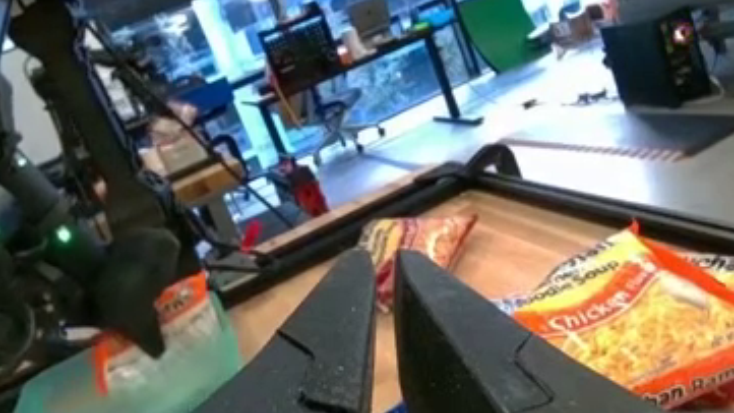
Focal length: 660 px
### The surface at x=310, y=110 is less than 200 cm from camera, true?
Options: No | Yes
No

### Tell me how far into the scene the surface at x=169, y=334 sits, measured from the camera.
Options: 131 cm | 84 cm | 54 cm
54 cm

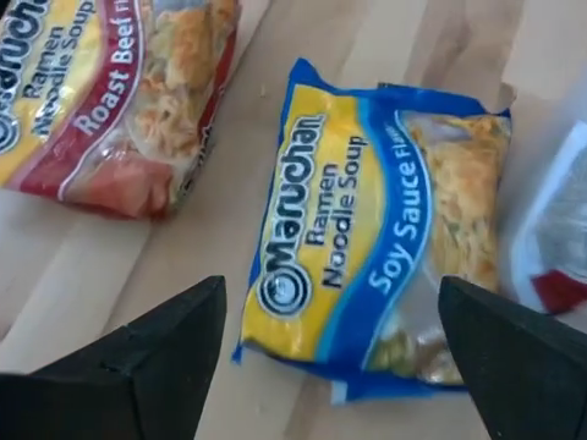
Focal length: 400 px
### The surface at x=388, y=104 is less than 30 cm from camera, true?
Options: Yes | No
Yes

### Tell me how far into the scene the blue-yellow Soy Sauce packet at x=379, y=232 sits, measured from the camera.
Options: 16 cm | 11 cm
16 cm

